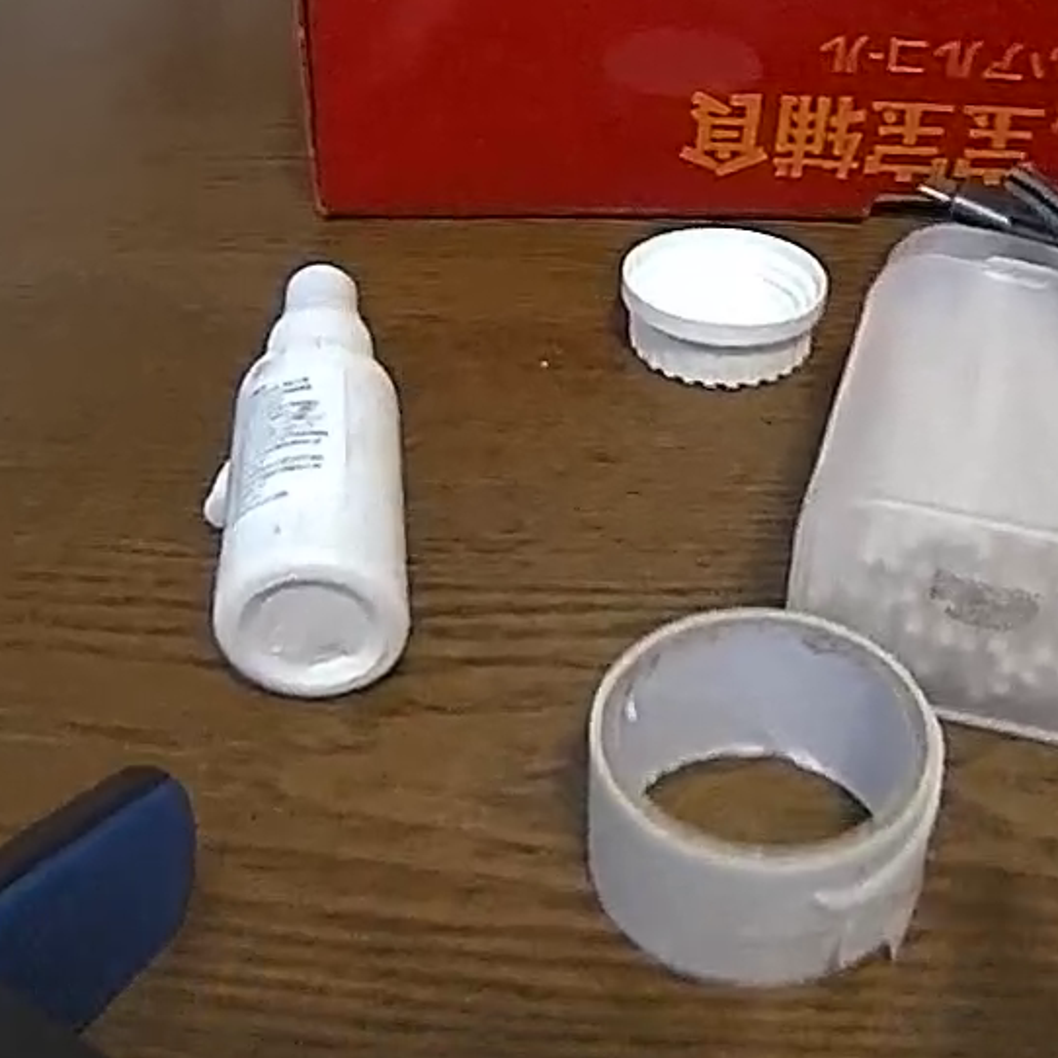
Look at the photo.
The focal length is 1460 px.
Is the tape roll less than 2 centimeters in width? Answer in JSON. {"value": false}
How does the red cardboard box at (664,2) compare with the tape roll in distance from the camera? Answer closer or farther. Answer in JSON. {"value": "farther"}
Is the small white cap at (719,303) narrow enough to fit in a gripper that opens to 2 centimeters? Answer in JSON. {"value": false}
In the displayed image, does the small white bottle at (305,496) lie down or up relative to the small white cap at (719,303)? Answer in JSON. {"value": "down"}
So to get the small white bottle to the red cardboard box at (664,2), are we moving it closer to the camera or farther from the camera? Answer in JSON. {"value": "farther"}
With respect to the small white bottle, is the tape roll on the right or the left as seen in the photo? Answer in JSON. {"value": "right"}
